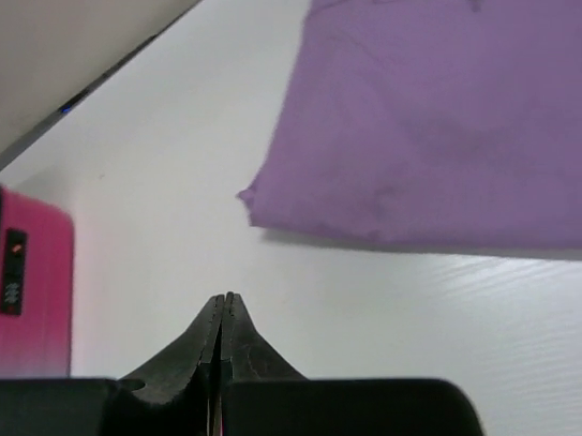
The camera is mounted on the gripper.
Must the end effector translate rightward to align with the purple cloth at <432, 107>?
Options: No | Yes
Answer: Yes
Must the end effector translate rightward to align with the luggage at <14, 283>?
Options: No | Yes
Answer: No
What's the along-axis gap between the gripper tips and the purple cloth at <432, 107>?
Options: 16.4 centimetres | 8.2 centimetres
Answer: 16.4 centimetres
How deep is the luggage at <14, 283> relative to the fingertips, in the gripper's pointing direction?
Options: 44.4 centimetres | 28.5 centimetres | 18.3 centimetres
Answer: 18.3 centimetres
